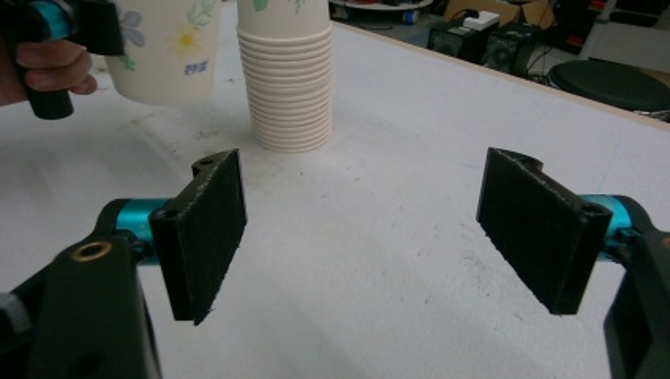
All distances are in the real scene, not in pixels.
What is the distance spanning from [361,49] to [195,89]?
352 millimetres

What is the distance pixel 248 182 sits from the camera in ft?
0.867

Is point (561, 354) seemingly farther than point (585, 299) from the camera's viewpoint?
No

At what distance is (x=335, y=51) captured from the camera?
47.9cm

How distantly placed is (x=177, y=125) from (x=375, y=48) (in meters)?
0.303

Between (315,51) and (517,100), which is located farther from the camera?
(517,100)

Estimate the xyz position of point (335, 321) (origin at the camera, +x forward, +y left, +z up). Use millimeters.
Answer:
(182, -1, -70)

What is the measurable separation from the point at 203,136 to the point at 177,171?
0.167ft

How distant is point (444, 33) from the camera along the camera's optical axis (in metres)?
1.519

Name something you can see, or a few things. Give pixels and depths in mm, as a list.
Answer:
- held cup (161, 54): 167 mm

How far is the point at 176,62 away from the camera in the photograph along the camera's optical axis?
0.564 feet

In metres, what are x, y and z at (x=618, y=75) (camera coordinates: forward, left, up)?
(0.986, -0.822, 0.330)

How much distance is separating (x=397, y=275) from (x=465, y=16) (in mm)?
1688

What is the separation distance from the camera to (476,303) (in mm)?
191

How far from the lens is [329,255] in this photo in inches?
8.46

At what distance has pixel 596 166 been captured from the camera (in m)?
0.292

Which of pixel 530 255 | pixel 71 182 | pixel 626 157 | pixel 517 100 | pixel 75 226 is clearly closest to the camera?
pixel 530 255

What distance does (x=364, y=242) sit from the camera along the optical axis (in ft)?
0.731
